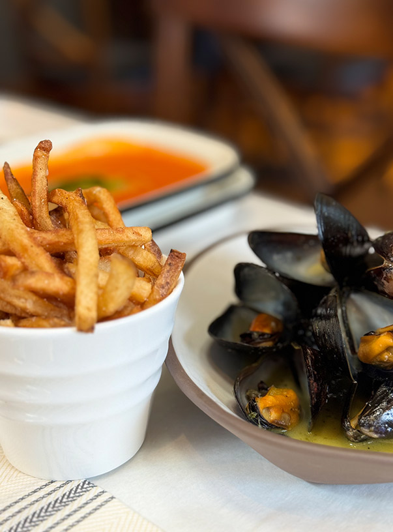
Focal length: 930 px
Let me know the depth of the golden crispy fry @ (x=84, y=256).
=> The camera's distance to the golden crispy fry @ (x=84, y=256) comes out to 428 millimeters.
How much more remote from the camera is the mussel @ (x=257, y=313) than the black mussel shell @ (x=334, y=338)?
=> Behind the black mussel shell @ (x=334, y=338), at a greater camera distance, sits the mussel @ (x=257, y=313), by 77 millimeters.
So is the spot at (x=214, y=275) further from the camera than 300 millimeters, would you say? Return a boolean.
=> True
